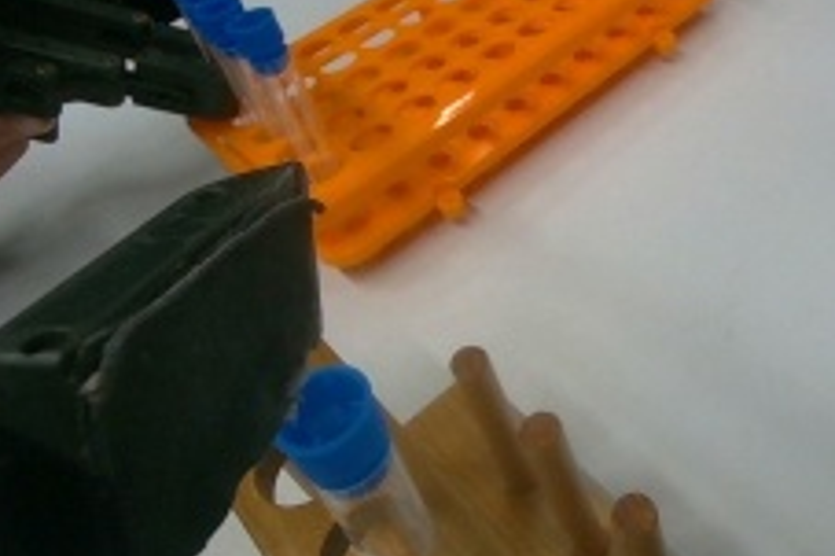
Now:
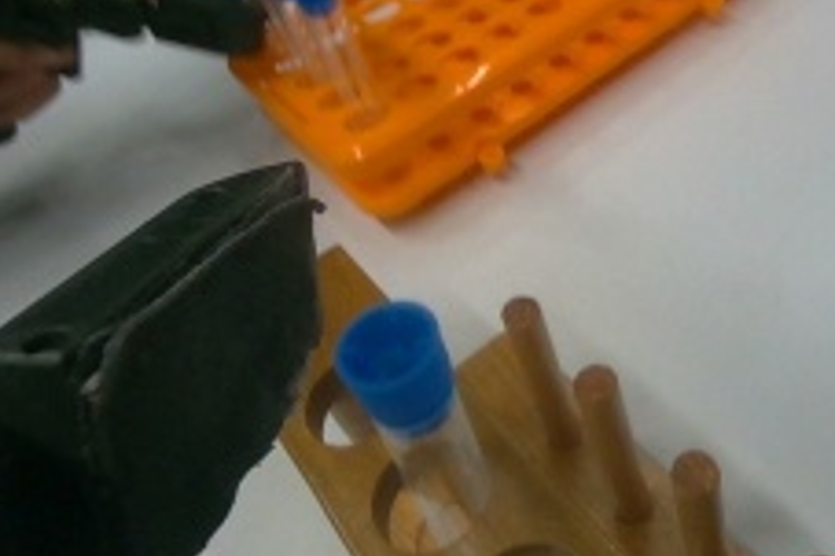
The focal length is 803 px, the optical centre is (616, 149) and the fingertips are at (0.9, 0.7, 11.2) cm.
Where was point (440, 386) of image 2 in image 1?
[377, 445]
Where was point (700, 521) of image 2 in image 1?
out of view
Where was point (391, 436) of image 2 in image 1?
[331, 497]
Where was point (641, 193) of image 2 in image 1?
[599, 232]
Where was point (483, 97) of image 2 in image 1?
[440, 143]
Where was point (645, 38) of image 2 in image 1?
[599, 78]
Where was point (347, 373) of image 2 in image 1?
[284, 440]
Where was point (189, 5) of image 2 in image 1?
[165, 73]
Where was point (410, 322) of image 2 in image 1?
[344, 385]
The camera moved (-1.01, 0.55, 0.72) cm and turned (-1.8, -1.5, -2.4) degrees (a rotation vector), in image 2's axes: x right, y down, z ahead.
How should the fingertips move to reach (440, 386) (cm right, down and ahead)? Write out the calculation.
Same point in image 1: (377, 445)
Lens distortion: small
Without the rotation = (377, 445) rotated by (1.8, 1.5, 2.4) degrees = (391, 405)
Shift in x = 391 - 440 = -49 px
Pixels from centre = 391 - 616 = -225 px
Depth = (focal length * move right - pixels from centre * move ahead) / shift = (803 * (-1.01) - (-225) * 0.72) / (-49) = (-811.03 - (-162)) / (-49) = -649.03 / (-49) = 13.2 cm
Right of the camera = (x - centre x) * depth / focal length = (440 - 616) * 13.2 / 803 = -2.9 cm
Down from the camera = (y - centre y) * depth / focal length = (386 - 149) * 13.2 / 803 = 3.9 cm
From the fingertips = (right, down, depth) - fingertips = (-2.9, 3.9, 13.2) - (0.9, 0.7, 11.2) = (-3.8, 3.2, 2.0) cm
Between the fingers? no
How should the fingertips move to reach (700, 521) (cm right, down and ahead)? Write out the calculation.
Same point in image 1: out of view, so can't triangulate
Estimated depth: about 15.7 cm
Right of the camera = (x - centre x) * depth / focal length = (700 - 616) * 15.7 / 803 = 1.6 cm
Down from the camera = (y - centre y) * depth / focal length = (521 - 149) * 15.7 / 803 = 7.3 cm
From the fingertips = (right, down, depth) - fingertips = (1.6, 7.3, 15.7) - (0.9, 0.7, 11.2) = (0.7, 6.6, 4.5) cm
Between the fingers? no
